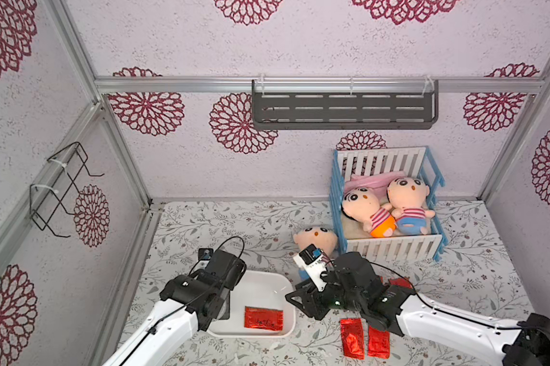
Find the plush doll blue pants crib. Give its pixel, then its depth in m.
(409, 194), 1.027 m
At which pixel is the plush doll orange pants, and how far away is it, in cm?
(360, 204), 104.5 cm
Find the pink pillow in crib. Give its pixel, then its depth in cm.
(378, 182), 113.6 cm
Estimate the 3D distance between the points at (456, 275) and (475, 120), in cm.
46.9
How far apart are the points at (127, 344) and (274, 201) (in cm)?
82.1
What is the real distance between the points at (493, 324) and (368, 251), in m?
0.546
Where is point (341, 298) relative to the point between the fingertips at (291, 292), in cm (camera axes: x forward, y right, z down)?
-10.3, 10.2, -0.4
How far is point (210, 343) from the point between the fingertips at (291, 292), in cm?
27.2
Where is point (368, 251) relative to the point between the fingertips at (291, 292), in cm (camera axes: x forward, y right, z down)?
21.6, 21.9, -8.1
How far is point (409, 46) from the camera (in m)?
0.900
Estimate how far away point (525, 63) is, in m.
0.938
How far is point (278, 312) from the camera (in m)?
0.949
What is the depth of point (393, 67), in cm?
94.0
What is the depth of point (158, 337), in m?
0.491
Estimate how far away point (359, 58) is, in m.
0.921
